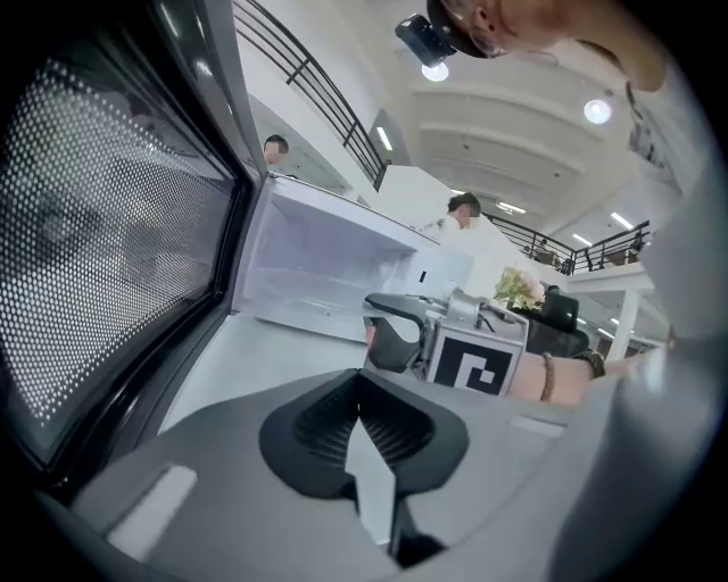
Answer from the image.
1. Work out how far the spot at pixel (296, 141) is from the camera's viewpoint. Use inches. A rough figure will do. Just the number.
81
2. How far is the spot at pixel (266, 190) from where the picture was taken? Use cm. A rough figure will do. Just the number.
22
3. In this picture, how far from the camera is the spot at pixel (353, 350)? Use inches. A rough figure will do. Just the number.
12
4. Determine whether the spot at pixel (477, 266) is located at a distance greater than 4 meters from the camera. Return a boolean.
False
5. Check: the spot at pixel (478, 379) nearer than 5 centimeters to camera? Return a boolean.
False
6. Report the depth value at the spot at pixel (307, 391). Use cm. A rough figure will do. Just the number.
7
